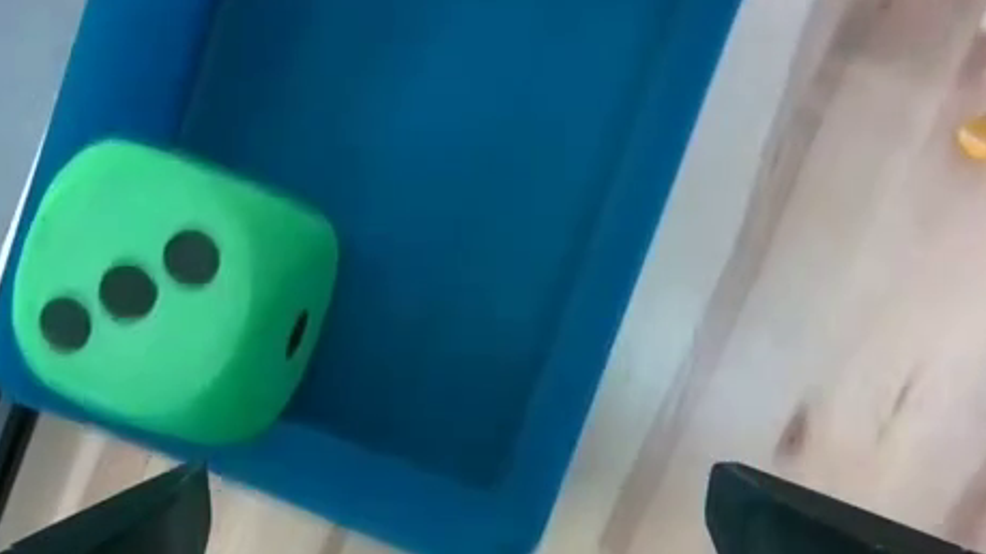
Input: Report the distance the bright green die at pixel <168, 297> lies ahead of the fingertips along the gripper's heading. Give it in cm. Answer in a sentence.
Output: In the pointing direction, the distance still to close between the jaws and the bright green die at pixel <168, 297> is 9.6 centimeters.
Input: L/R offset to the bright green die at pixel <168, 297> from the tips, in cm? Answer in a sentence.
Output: Measured sideways from the fingers, the position of the bright green die at pixel <168, 297> is 7.6 centimeters to the left.
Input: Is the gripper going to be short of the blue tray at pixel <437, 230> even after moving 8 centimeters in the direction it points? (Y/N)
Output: Y.
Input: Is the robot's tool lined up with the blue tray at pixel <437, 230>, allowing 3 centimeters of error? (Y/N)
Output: Y.
